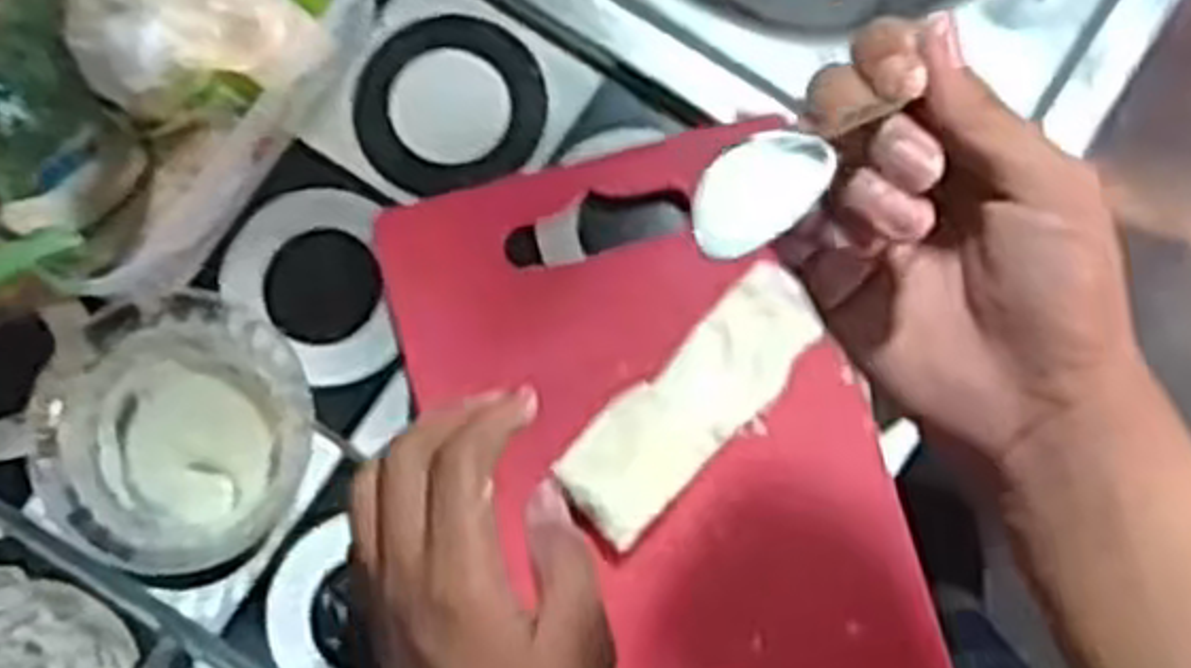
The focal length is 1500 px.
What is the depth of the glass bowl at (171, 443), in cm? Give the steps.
Opposite edges: (181, 298), (181, 586)
Physical span ≈ 11.8 cm
Apparent span = 586 − 298 = 288 px
Distance from the camera = focal length × physical span / apparent span = 1500 × 11.8 / 288 = 61.5 cm
